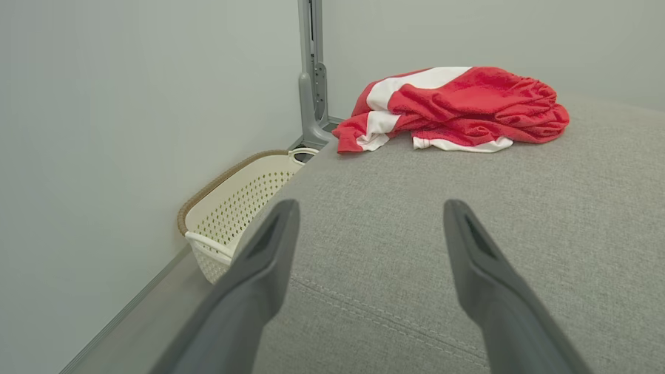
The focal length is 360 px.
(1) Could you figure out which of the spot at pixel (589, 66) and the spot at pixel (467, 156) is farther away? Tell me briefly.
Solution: It's the spot at pixel (589, 66).
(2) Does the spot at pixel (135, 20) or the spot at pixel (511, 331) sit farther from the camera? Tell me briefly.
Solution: The farther one is the spot at pixel (135, 20).
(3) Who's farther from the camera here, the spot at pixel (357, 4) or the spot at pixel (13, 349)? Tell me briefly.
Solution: Probably the spot at pixel (357, 4).
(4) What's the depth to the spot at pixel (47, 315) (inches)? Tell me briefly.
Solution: That's 18.2 inches.
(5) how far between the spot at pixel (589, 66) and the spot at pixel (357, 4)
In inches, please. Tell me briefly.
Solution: ~22.2 inches
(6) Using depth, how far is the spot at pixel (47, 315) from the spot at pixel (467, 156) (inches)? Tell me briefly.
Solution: Approximately 21.4 inches.
